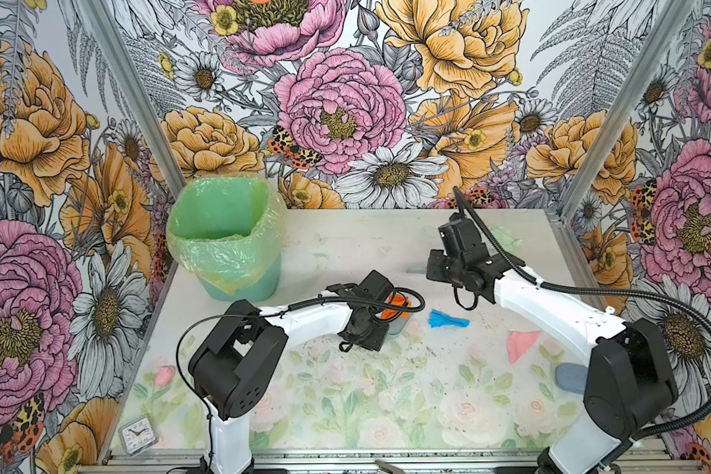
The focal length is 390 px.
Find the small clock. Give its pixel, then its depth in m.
(138, 436), 0.793 m
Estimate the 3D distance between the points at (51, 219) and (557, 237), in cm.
124.0
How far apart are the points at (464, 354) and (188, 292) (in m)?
0.712
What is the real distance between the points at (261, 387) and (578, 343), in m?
0.415
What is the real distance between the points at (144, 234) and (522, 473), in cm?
101.7
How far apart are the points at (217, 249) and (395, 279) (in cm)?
47.6
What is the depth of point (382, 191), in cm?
121.5
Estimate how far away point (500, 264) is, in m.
0.638
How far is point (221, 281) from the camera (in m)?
0.901
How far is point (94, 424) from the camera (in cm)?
81.5
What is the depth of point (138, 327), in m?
0.977
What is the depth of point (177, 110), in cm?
99.4
